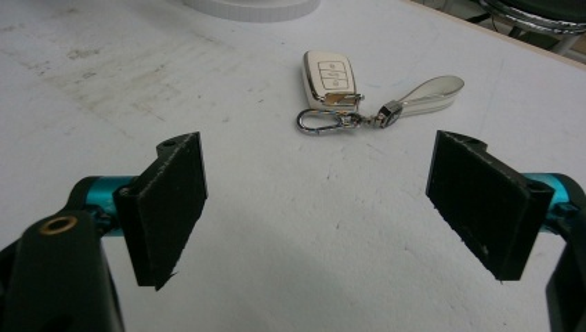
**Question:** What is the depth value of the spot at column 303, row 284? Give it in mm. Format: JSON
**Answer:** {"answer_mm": 141}

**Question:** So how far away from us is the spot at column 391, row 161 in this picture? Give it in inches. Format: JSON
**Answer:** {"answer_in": 7.8}

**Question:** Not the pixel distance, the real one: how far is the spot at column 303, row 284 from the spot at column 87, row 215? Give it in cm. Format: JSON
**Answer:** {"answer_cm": 10.1}

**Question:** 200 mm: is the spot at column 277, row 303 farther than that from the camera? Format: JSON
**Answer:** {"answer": false}

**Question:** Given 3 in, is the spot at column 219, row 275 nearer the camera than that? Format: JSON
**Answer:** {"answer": false}

